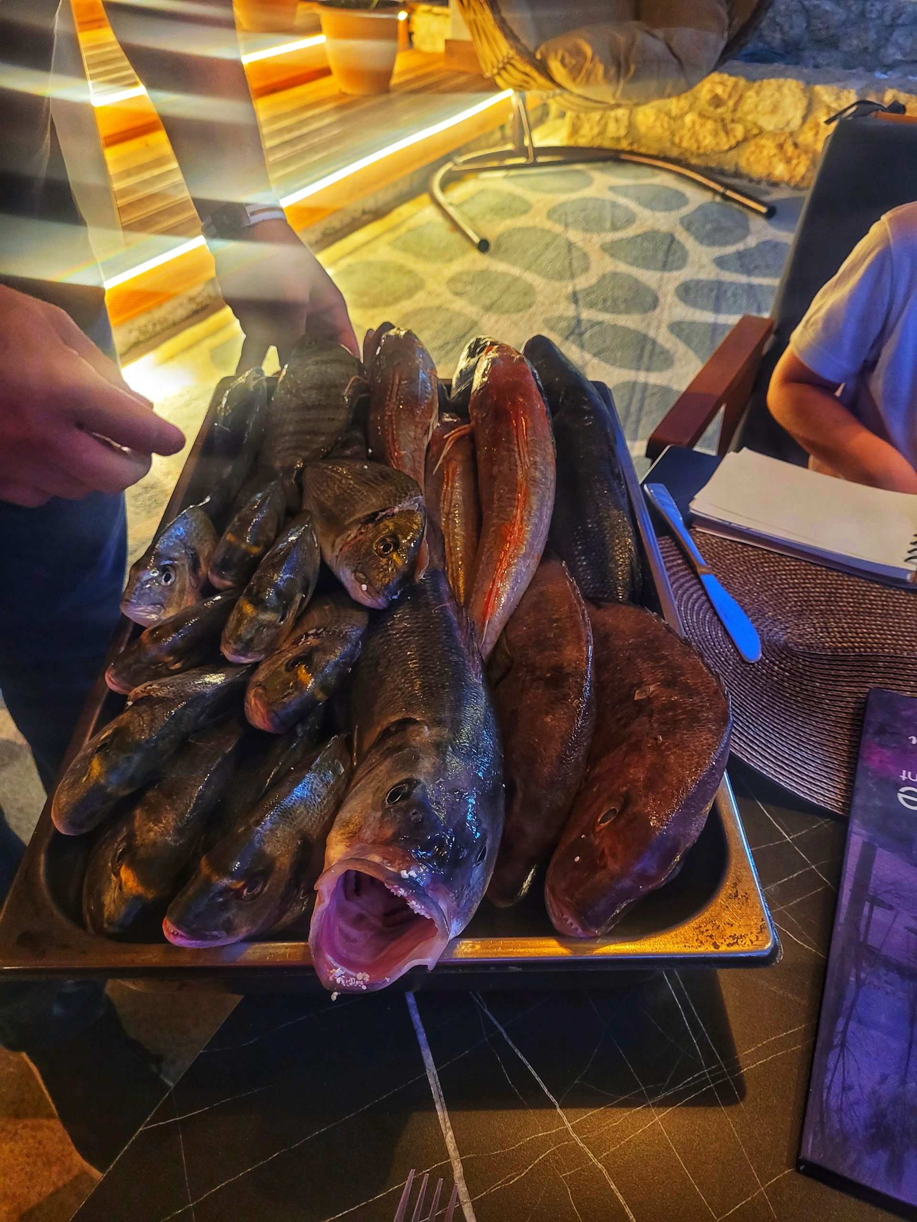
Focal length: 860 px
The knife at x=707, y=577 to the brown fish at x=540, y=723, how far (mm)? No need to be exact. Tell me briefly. Roughly 284 mm.
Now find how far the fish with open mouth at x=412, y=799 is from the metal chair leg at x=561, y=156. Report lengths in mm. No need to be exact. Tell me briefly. Roughly 2723 mm.
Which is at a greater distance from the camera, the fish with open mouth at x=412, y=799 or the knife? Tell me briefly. The knife is more distant.
